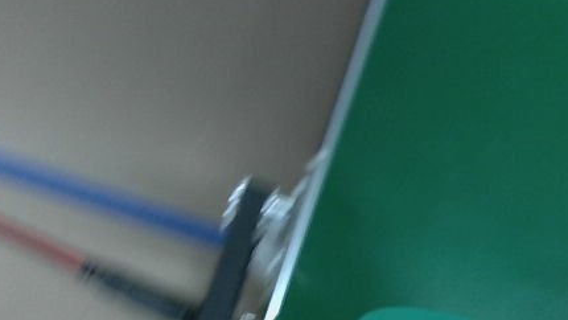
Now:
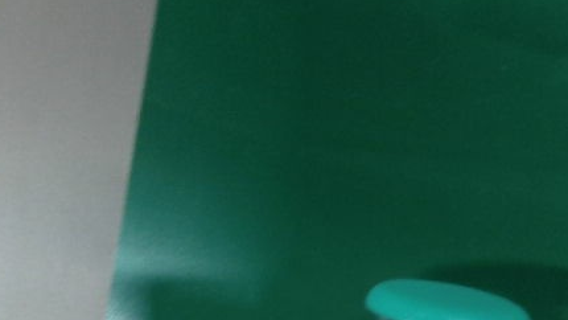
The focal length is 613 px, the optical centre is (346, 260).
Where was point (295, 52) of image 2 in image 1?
out of view
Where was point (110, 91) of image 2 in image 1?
out of view
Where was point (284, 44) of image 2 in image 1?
out of view
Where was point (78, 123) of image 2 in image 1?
out of view
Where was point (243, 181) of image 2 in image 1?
out of view
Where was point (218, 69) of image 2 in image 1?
out of view
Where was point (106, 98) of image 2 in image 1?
out of view
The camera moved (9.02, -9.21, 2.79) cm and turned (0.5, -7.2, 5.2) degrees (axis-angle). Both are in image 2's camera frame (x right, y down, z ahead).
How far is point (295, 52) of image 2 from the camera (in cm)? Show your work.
Same point in image 1: out of view, so can't triangulate
Depth by eye ≈ 15.3 cm
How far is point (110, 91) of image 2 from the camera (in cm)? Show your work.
Same point in image 1: out of view, so can't triangulate
Depth by eye ≈ 22.9 cm
